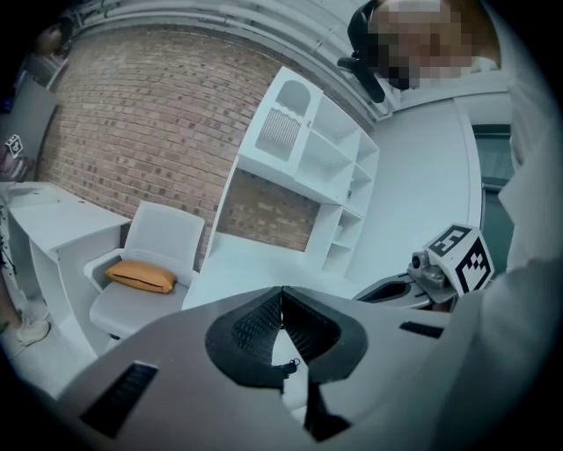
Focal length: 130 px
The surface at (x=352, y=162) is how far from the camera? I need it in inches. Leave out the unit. 32.4
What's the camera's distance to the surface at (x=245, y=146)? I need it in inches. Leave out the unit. 20.9
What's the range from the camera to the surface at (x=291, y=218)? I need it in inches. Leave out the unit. 41.4
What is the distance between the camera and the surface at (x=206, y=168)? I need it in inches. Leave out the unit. 29.6
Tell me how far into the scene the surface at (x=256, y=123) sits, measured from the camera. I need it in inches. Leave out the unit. 20.7
